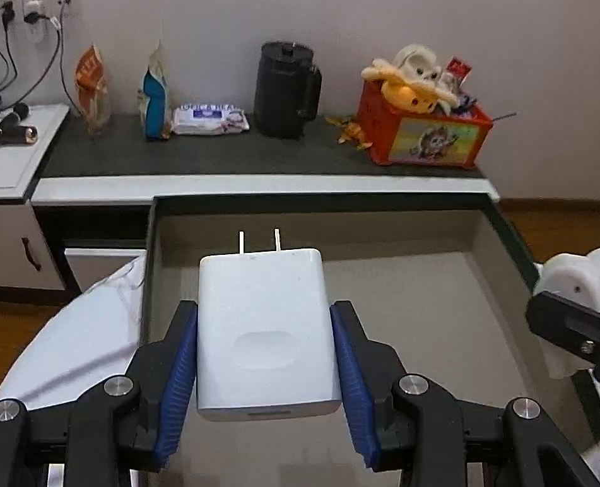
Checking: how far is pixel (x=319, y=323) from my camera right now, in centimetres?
Somewhere near 11.0 centimetres.
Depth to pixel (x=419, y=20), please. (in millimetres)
Approximately 922 millimetres.
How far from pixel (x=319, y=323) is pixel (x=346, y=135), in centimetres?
Around 98.4 centimetres, point to point.
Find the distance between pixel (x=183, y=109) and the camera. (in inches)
Roughly 37.8 inches.
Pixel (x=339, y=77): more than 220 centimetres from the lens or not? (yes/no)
no
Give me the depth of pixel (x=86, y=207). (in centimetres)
Around 74.7 centimetres.
